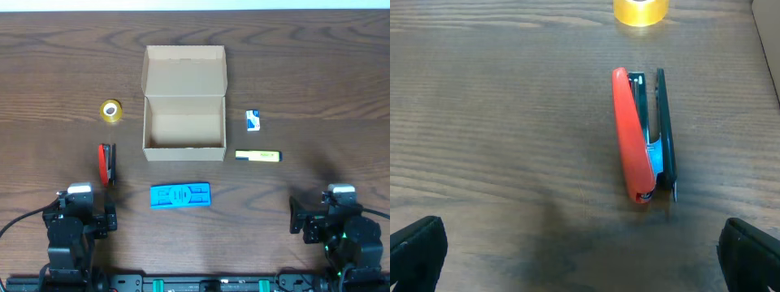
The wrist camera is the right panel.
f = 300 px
gripper has to go right for the stapler at pixel (641, 136)? Reply YES or NO.
YES.
Question for the scene: gripper goes 20 inches ahead in its facing direction — is the tape roll at pixel (641, 1) still beyond it? Reply YES or NO.
NO.
Across and up/down, how far is the tape roll at pixel (641, 1) from where the TCP is pointing?
Right: 2.3 inches, up: 2.3 inches.
How far must the jaws travel forward to reach the level of the stapler at pixel (641, 136)?
Approximately 3.8 inches.
